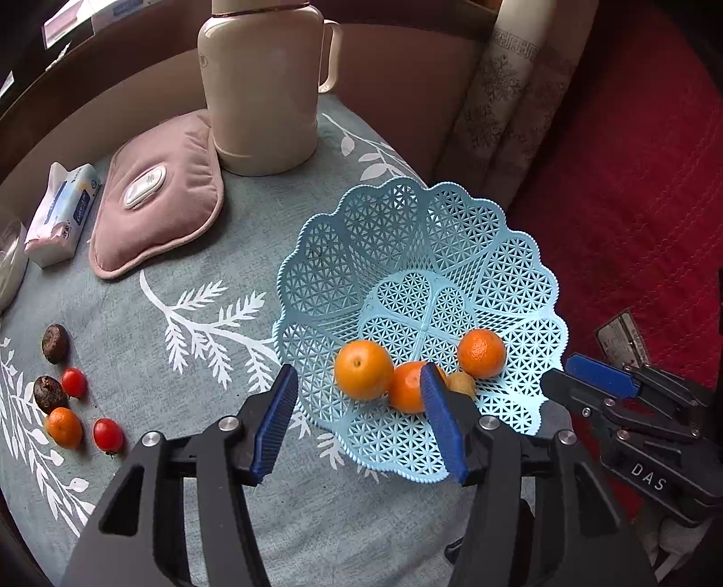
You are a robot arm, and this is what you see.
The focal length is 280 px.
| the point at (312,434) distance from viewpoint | 7.1 inches |
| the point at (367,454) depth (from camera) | 5.2 inches |
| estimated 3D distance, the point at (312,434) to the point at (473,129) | 32.5 inches |
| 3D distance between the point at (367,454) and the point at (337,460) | 2.2 inches |
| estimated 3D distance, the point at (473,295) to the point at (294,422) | 7.2 inches |
